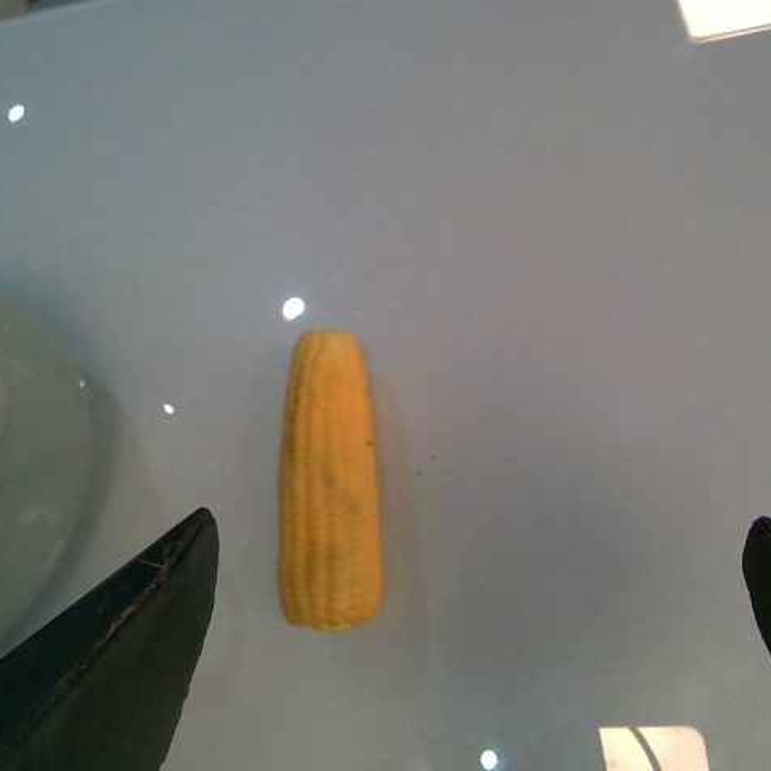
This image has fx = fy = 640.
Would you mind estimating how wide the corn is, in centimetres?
4.8 cm
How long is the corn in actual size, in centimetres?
15.0 cm
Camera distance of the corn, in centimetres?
30.5 cm
